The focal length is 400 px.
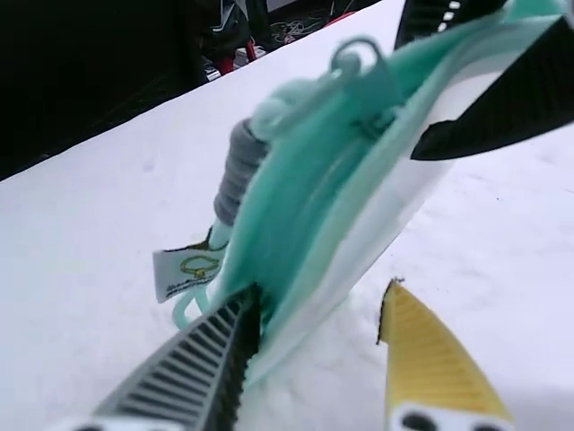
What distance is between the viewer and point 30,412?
0.843 feet

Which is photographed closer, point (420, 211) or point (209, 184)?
point (420, 211)

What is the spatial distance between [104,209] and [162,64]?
16.74 inches

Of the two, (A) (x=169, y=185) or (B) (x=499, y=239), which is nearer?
(B) (x=499, y=239)

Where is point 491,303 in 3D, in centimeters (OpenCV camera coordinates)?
(13.2, 5.6, 26.3)

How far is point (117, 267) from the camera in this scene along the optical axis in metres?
0.329

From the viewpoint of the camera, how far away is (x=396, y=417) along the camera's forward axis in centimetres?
7.6

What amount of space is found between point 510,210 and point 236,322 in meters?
0.275

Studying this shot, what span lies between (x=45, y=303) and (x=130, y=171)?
0.151 m

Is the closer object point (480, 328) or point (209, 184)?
point (480, 328)

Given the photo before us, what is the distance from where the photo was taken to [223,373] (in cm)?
9.2

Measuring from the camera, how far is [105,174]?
41.3 cm

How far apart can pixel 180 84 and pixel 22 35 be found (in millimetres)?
283

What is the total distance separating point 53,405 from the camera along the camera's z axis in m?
0.258

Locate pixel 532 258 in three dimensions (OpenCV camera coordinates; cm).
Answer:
(16.9, 2.9, 28.1)

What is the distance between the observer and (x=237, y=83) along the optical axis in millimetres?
499

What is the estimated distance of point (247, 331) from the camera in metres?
0.114

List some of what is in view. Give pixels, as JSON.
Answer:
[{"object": "mint pouch", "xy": [332, 206]}, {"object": "grey-gripped pen", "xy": [238, 180]}]
